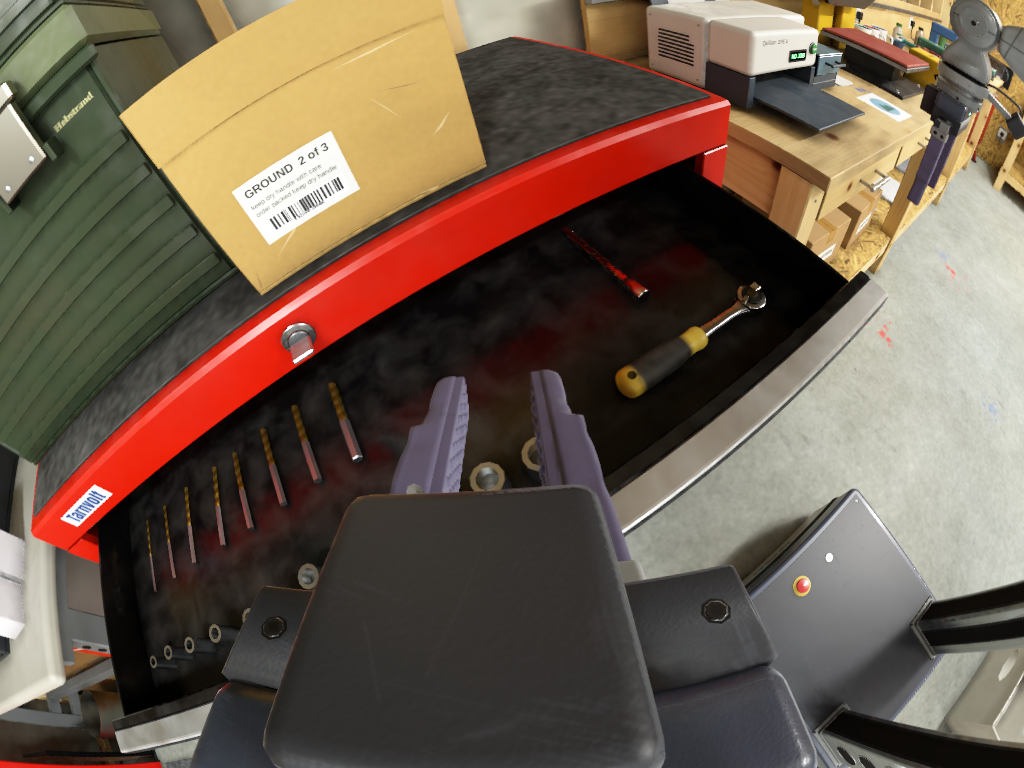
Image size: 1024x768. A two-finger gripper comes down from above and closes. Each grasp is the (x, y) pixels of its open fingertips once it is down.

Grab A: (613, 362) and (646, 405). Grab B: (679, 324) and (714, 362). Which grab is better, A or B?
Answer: B

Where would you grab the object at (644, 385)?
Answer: [[682, 328], [712, 356]]

